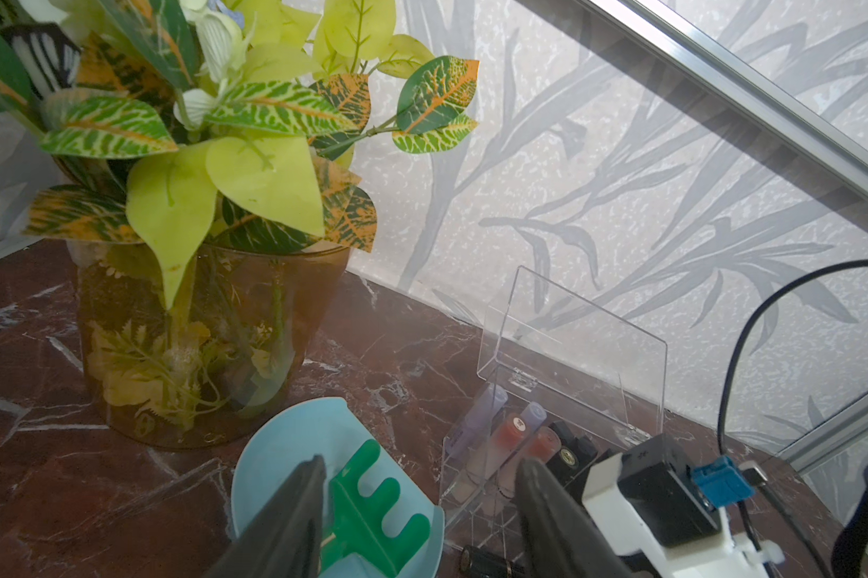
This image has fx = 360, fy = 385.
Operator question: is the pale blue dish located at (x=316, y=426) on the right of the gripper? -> No
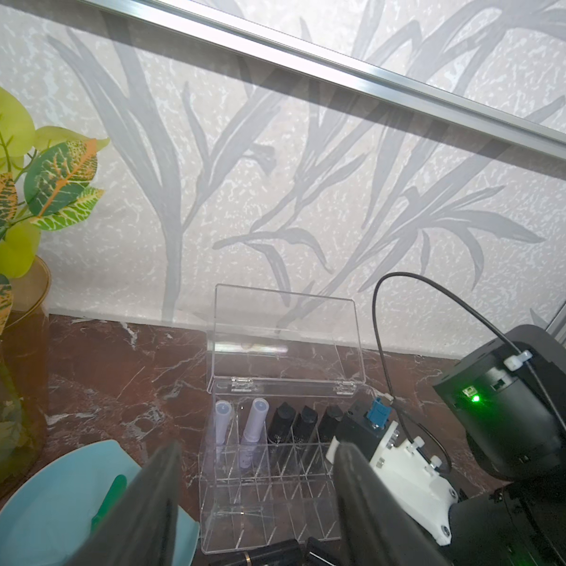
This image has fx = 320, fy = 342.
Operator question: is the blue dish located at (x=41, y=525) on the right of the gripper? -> No
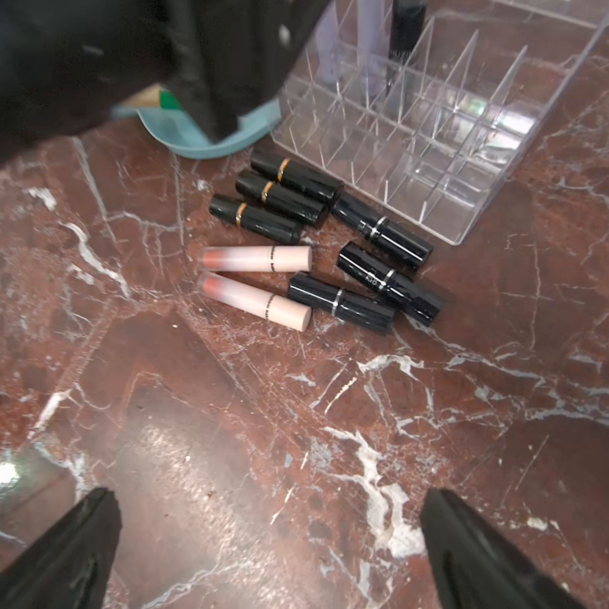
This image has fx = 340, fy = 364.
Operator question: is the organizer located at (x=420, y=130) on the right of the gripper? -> Yes
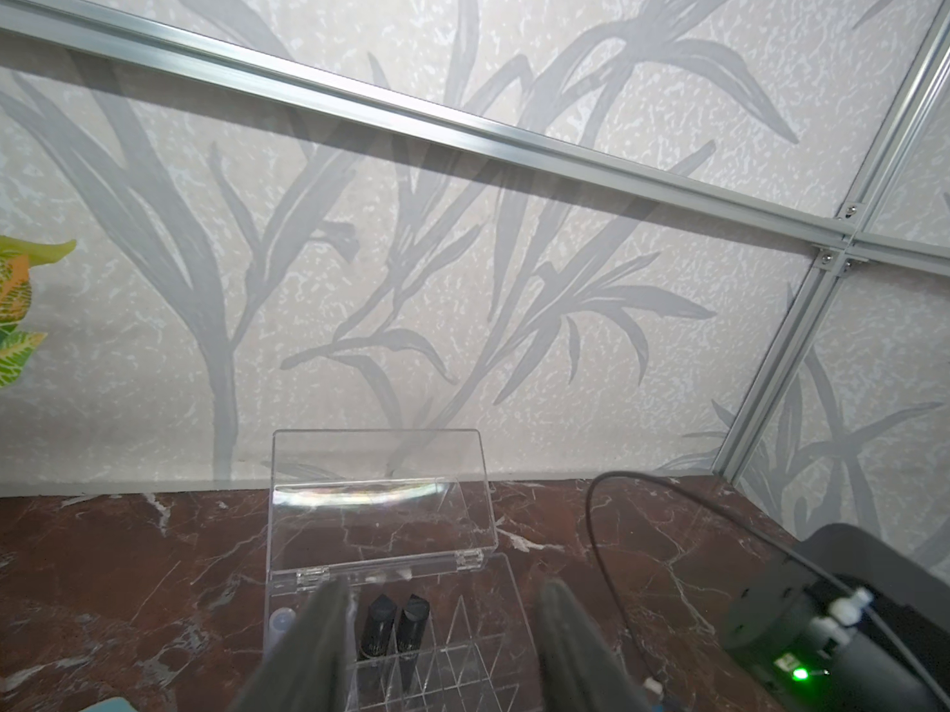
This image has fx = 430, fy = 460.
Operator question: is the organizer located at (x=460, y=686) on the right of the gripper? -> Yes
